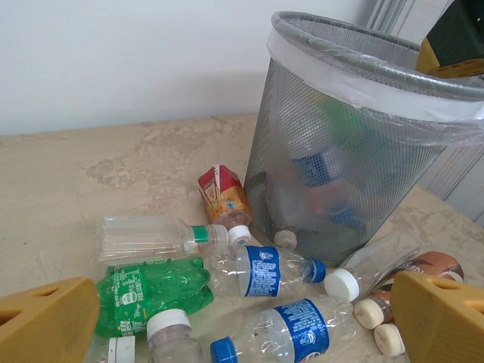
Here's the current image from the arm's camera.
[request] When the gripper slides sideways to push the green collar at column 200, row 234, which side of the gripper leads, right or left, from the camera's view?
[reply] left
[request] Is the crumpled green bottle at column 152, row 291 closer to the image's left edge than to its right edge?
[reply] yes
